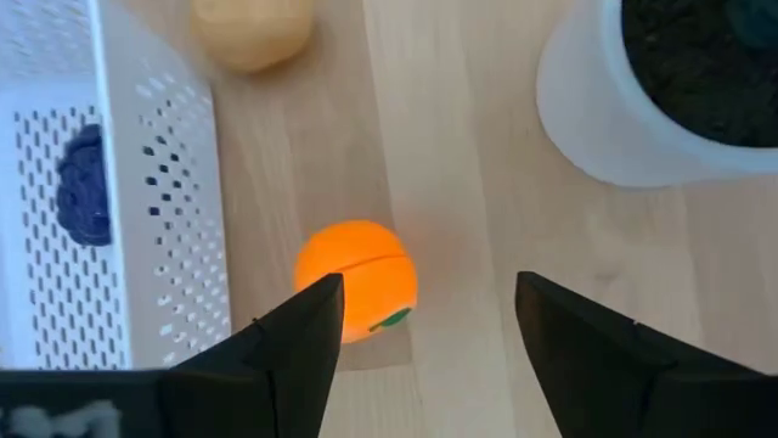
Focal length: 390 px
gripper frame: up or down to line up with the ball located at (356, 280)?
Down.

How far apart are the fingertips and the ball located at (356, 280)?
About 0.053 m.

